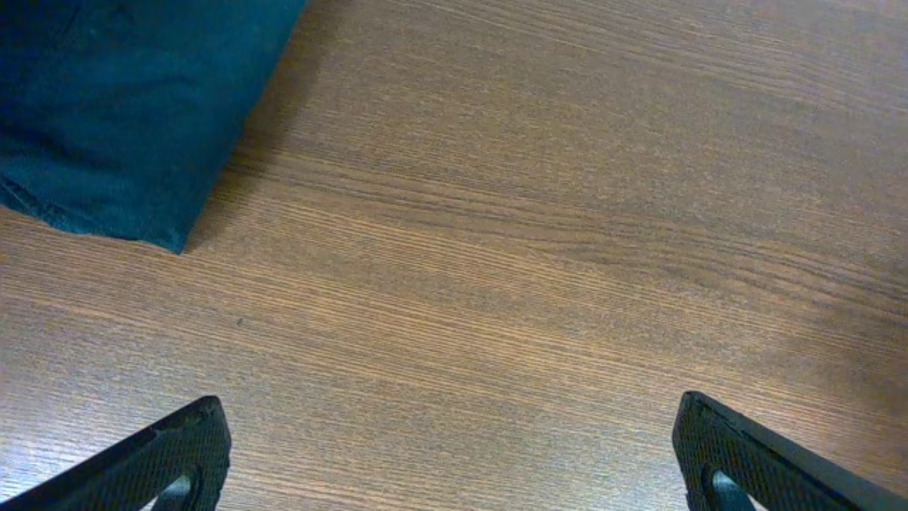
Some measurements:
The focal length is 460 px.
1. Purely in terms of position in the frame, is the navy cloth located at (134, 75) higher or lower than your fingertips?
higher
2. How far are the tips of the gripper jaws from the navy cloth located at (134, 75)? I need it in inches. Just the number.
11.4
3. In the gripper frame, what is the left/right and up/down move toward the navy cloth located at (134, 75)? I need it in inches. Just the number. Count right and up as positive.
-7.4, 2.0
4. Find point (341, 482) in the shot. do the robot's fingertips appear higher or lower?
higher
